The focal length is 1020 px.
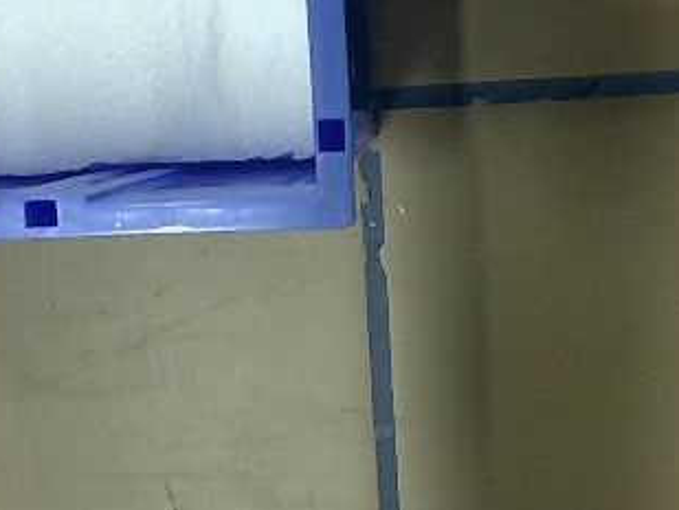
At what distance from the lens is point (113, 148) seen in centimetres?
44.1

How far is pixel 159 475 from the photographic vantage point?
0.495 metres

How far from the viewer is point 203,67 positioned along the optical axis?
43.3 cm

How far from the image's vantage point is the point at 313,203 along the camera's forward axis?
32.8 centimetres

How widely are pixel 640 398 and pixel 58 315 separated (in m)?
0.277

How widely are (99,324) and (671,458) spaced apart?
278 millimetres

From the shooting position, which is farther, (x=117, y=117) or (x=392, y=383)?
(x=392, y=383)

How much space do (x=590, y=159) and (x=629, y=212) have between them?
30mm

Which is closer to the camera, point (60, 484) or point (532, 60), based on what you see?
point (532, 60)

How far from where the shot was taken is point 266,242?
475 millimetres

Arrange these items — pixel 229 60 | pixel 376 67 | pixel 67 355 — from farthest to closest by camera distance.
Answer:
pixel 67 355 → pixel 376 67 → pixel 229 60

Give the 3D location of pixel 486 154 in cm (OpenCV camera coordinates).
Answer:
(6.7, -4.5, 46.1)

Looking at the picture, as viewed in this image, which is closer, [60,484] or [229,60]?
[229,60]

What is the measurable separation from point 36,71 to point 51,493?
0.203m

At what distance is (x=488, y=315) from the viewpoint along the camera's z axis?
47.2 cm

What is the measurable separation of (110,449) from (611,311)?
247 millimetres

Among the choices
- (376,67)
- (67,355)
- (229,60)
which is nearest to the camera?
(229,60)

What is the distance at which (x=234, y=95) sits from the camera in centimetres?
43.3

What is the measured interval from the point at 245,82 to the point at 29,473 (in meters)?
0.220

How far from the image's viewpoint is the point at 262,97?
1.417 feet

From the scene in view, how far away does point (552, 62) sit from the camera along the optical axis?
17.84 inches

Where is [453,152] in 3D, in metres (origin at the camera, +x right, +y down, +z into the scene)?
(0.052, -0.046, 0.462)

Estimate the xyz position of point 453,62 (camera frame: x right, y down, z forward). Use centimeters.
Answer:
(5.1, -8.6, 45.6)
